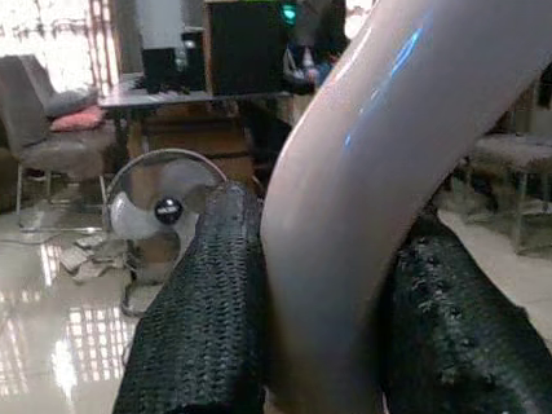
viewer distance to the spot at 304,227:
0.074 metres
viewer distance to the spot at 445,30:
0.068 metres
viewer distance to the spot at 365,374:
0.081 metres
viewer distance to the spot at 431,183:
0.075 metres
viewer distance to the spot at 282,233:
0.077 metres
